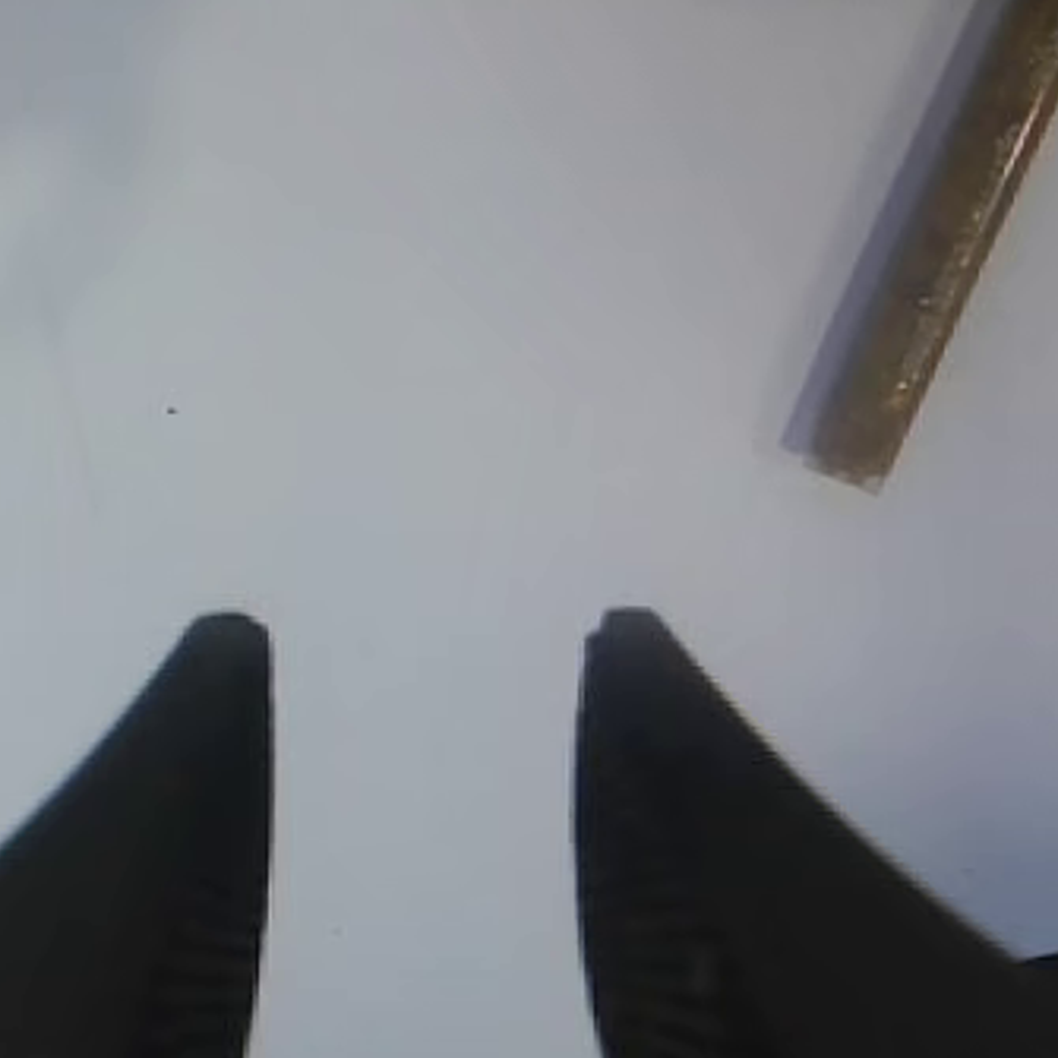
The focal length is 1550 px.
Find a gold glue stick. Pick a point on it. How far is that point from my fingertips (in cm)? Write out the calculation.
Where the fingertips would meet: pixel (426, 720), depth ≈ 12.0 cm
Gold glue stick: pixel (996, 127), depth ≈ 26.6 cm
Ahead = object depth − fingertip depth = 26.6 − 12.0 = 14.6 cm
Right of the fingertips ≈ 10.0 cm
Down from the fingertips ≈ -6.3 cm
Straight-line distance = √(ahead² + right² + down²) = √(14.6² + 10.0² + (-6.3)²) = 18.8 cm
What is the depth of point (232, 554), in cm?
27.4
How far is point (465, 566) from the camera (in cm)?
27.9
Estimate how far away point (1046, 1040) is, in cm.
6.7
